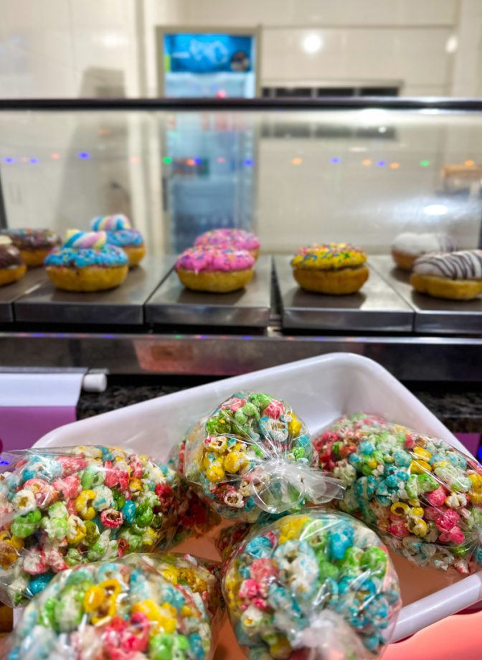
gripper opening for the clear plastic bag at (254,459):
8.7 cm
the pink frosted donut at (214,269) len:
8.4 cm
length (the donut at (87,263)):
9.2 cm
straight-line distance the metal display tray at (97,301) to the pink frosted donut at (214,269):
13.2 cm
